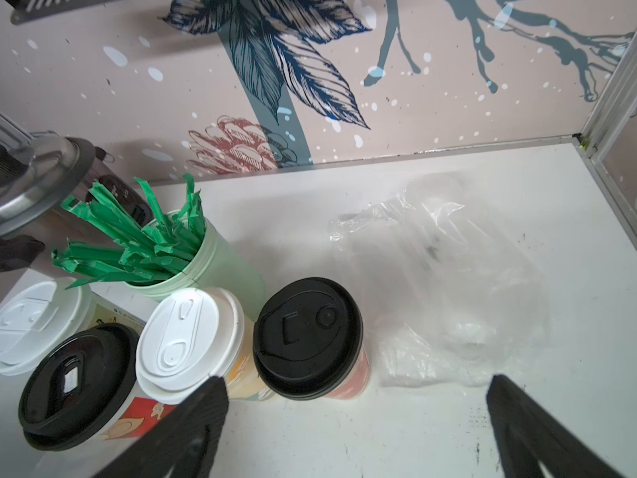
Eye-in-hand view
### Where in the image can you see a black lid?
<308, 337>

